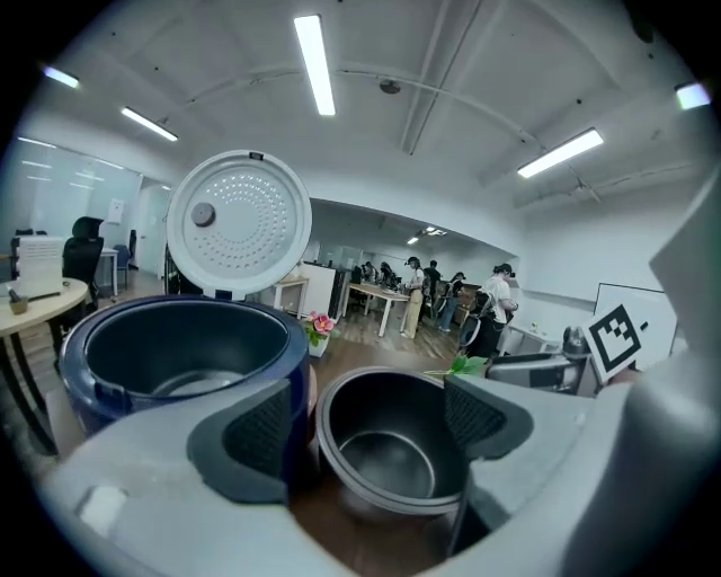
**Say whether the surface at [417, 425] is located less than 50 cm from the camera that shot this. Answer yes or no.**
yes

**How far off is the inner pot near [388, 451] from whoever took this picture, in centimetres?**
Roughly 24.2 cm.

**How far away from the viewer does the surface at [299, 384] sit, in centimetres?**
The surface at [299, 384] sits about 13.3 cm away.

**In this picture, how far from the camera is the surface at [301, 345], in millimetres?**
I'd say 168 mm.

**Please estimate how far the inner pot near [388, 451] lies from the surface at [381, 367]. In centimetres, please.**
About 16.1 cm apart.

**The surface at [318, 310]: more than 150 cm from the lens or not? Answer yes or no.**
yes

